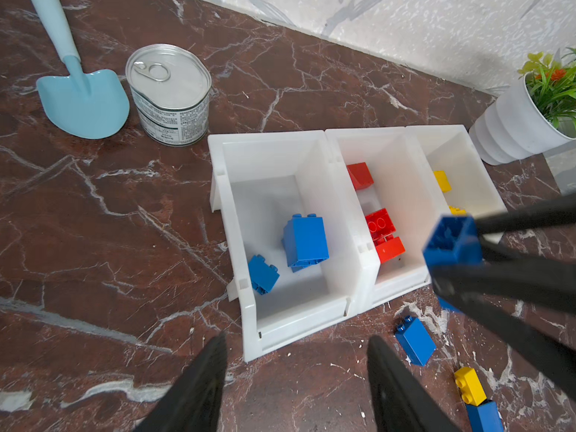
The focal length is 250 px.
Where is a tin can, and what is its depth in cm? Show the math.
Location: (168, 94)
Edges: (136, 105), (211, 81)
Span in pixels = √((211 − 136)² + (105 − 81)²) = 79 px
Real span ≈ 7.6 cm
Distance from the camera = focal length × real span / span in pixels = 250 × 7.6 / 79 = 24.1 cm
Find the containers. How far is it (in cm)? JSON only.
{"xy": [269, 137], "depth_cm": 24.4}
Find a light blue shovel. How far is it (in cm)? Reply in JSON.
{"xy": [81, 100], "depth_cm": 26.7}
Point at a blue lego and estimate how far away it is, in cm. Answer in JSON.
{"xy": [451, 240], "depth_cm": 13.0}
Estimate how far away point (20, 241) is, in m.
0.214
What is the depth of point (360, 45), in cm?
51.9
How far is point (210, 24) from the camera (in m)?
0.375
